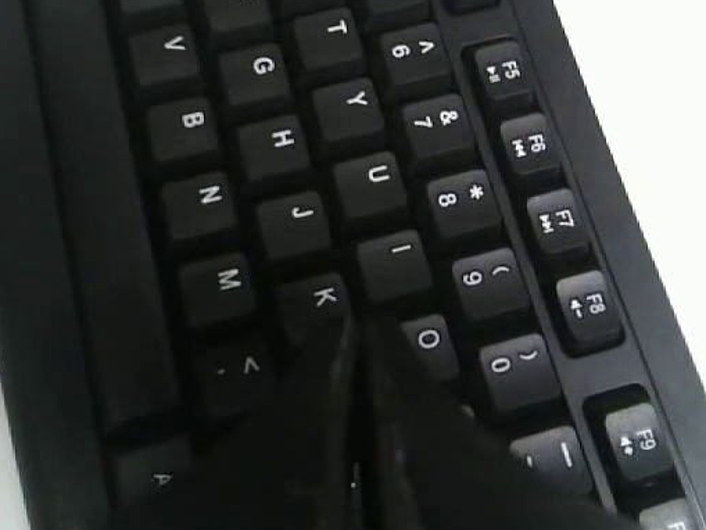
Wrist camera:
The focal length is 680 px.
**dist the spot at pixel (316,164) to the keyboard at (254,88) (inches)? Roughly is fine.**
Approximately 1 in

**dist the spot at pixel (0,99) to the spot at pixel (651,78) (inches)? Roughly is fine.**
Approximately 6 in

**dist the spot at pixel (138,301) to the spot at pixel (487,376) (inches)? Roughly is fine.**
Approximately 3 in

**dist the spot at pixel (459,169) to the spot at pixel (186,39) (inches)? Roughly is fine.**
Approximately 3 in

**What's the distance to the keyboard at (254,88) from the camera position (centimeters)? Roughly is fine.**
Approximately 16 cm

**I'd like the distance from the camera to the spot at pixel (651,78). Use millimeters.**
Approximately 181 mm

